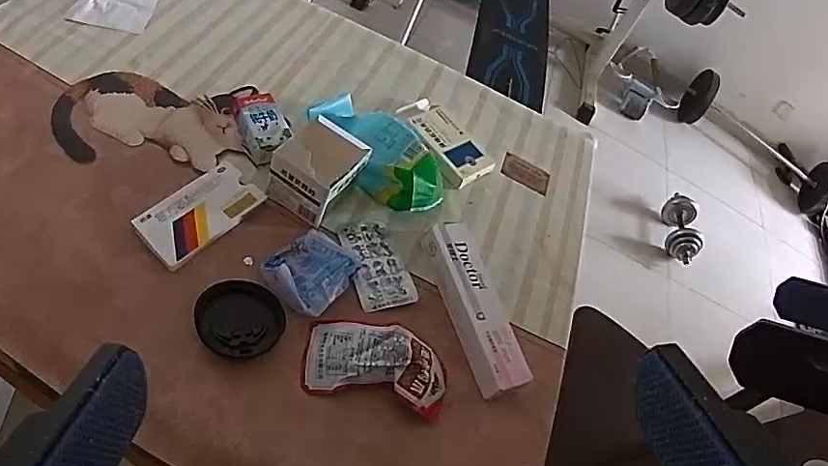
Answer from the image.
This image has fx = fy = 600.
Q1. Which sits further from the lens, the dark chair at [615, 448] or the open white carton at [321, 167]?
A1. the dark chair

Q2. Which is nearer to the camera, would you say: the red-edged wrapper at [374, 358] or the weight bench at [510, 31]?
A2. the red-edged wrapper

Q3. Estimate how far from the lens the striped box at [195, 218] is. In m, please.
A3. 0.635m

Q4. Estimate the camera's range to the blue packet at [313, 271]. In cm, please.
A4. 62.7cm

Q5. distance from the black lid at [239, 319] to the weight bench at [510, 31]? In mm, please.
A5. 1681mm

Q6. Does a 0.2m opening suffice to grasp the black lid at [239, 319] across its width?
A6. yes

